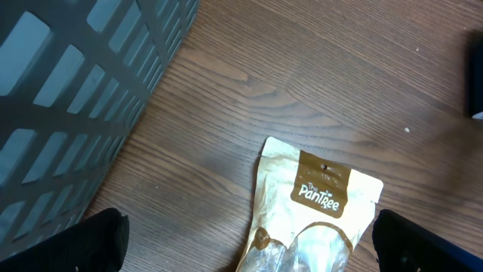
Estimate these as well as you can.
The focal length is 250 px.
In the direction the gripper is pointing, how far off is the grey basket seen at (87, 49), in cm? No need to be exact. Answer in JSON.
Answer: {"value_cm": 5}
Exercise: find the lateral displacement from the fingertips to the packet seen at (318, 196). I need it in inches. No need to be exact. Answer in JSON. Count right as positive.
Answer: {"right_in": 3}
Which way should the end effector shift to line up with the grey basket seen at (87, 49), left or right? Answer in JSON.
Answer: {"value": "left"}
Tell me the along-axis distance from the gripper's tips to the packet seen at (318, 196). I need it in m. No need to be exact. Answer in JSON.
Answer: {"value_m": 0.15}
